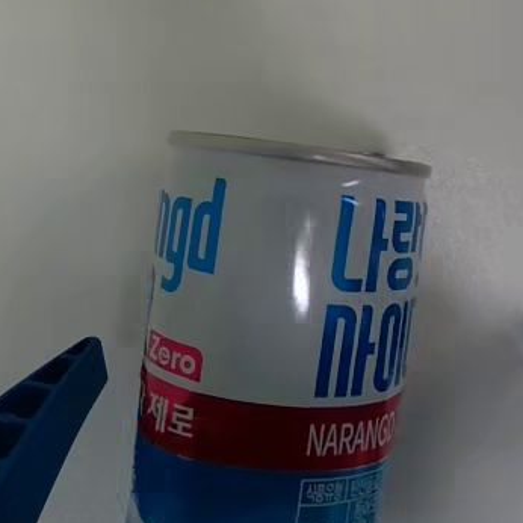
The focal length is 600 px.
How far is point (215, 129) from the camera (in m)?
0.138
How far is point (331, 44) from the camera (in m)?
0.137
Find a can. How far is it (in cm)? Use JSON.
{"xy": [277, 337], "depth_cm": 9.6}
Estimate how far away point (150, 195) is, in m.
0.139
